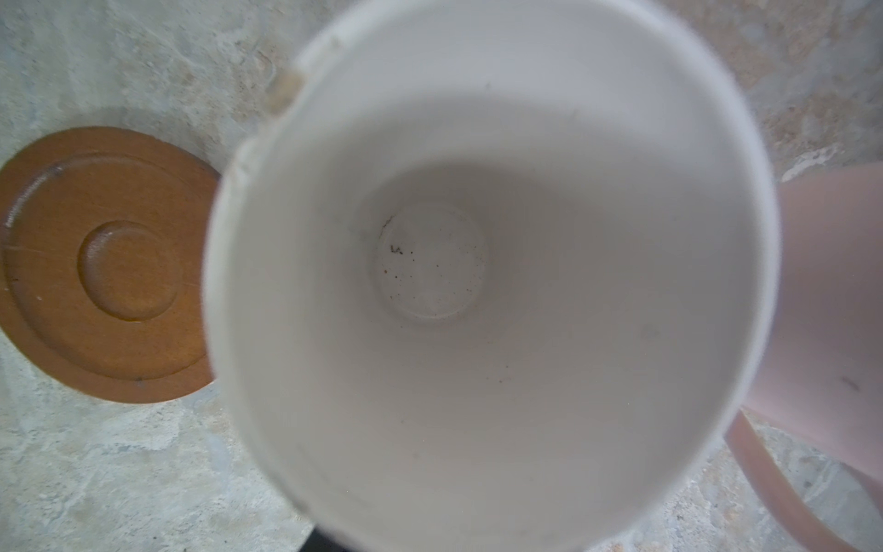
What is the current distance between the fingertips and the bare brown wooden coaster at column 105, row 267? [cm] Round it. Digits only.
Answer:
16
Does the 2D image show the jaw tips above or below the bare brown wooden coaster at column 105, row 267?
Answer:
below
